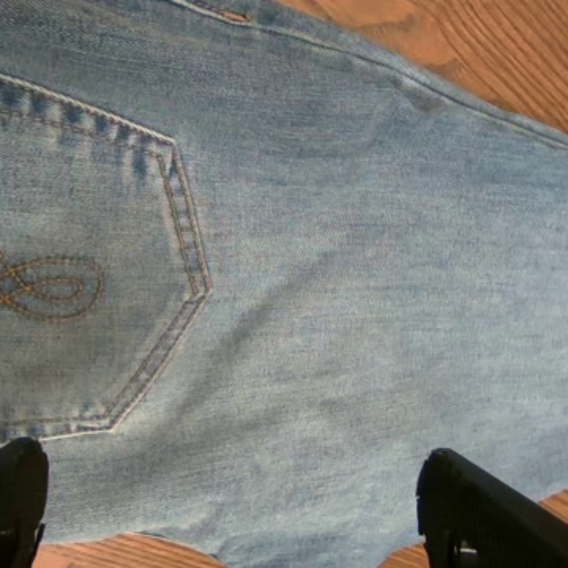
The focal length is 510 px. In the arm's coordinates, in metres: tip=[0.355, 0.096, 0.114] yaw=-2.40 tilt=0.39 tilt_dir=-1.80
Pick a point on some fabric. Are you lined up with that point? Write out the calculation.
Fabric: at (142, 234)
Going straight down, the gripper lands at: (135, 299)
Gap right in the picture ~ 0.004 m
Gap up in the picture ~ 0.026 m
Picture right, in the arm's axes = (cos(yaw), sin(yaw)) = (cos(-2.40), sin(-2.40)) = (-0.737, -0.675)
Picture up, in the arm's axes = (-sin(yaw), cos(yaw)) = (0.675, -0.737)
Move = gap right * picture right + gap up * picture up = 0.004 * (-0.737, -0.675) + 0.026 * (0.675, -0.737) = (0.015, -0.022) m
Target = tip + move = (0.355, 0.096) + (0.015, -0.022) = (0.370, 0.074) m
Length of the move = sqrt(0.015**2 + (-0.022)**2) = 0.027 m
Lined up (within 0.02 m)? 0.027 >= 0.02, so no
